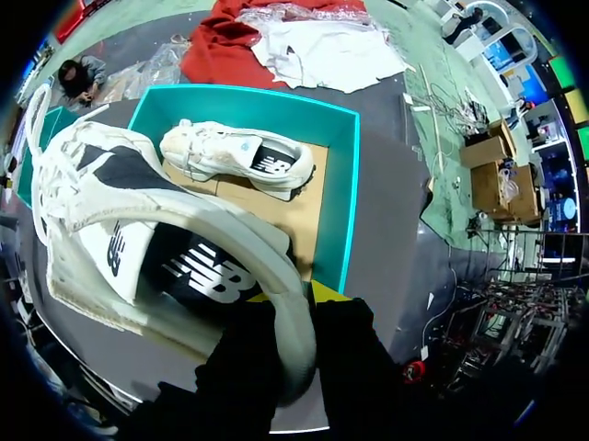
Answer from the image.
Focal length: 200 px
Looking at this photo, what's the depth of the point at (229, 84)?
Its depth is about 111.1 cm.
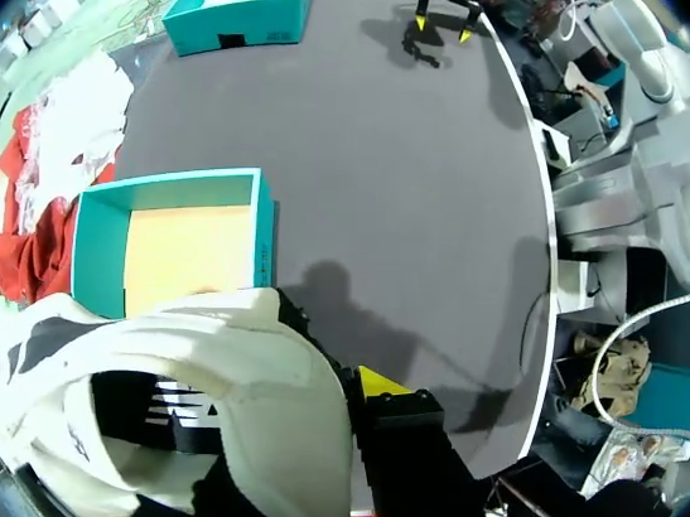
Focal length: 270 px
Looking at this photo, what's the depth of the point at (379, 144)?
Its depth is about 45.6 cm.
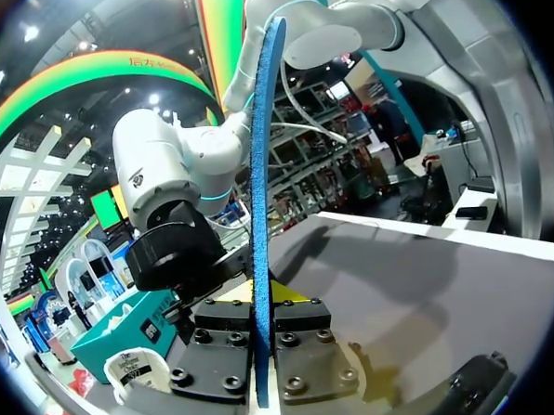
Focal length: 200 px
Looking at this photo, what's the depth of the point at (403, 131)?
Its depth is about 284.8 cm.
